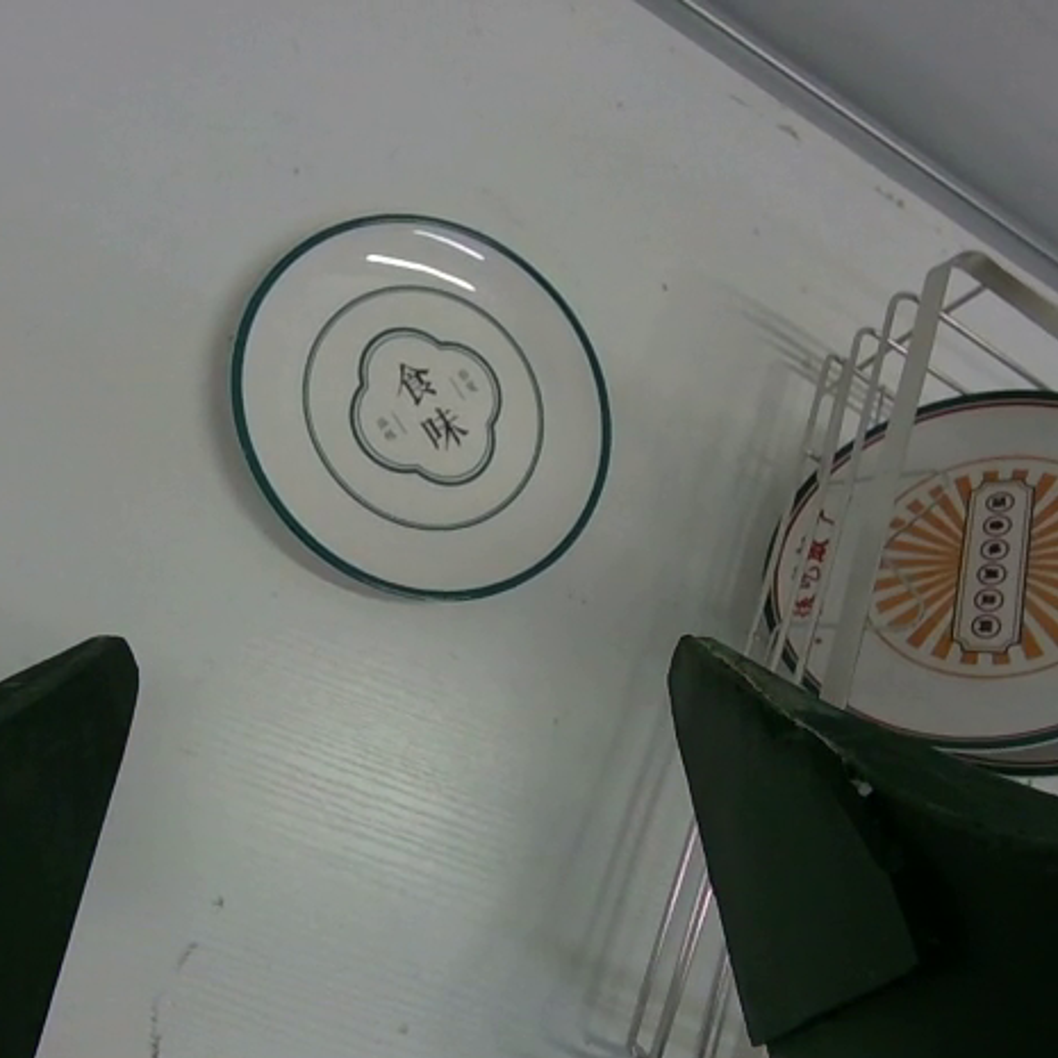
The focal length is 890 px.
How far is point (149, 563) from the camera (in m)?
0.349
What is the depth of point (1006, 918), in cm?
6.2
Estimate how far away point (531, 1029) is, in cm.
36.5
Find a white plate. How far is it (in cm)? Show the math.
Pixel: (422, 397)
Opposite edges: (420, 217), (420, 594)
Size in the image = 594 - 217 = 377 px
True size ≈ 17.8 cm
Depth = focal length × true size / size in the image = 890 × 17.8 / 377 = 42.0 cm
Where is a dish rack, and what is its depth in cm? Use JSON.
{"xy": [685, 1034], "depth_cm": 38.9}
